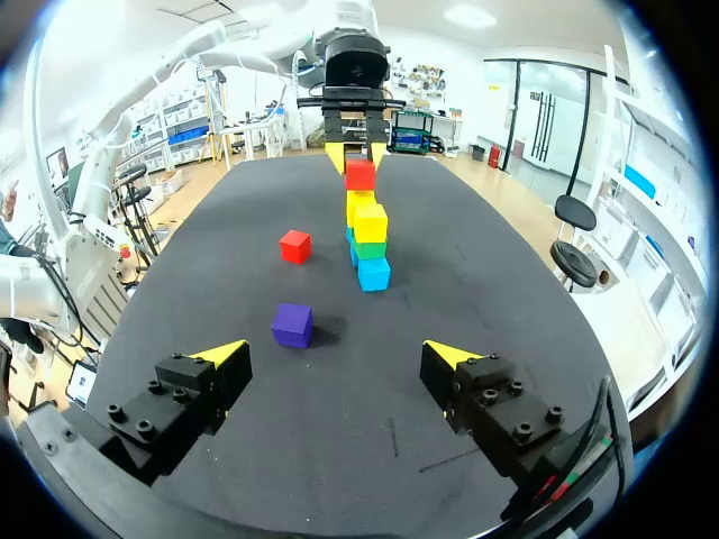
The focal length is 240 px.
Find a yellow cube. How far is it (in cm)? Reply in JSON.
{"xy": [371, 218], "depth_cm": 22.5}
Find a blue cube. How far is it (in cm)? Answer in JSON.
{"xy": [375, 270], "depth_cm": 25.6}
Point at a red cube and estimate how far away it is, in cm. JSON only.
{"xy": [296, 244], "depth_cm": 29.0}
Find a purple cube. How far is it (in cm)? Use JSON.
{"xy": [293, 320], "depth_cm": 20.2}
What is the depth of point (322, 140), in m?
3.741
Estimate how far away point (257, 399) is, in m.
0.170
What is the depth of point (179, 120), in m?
3.031
